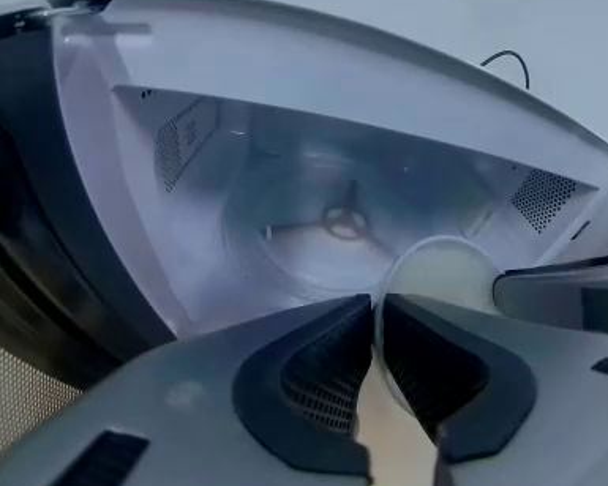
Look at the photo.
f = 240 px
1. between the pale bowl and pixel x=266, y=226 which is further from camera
Pixel x=266, y=226.
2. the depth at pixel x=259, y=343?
7.6 cm.
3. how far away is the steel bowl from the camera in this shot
I can't answer that: there isn't a steel bowl in the photo.
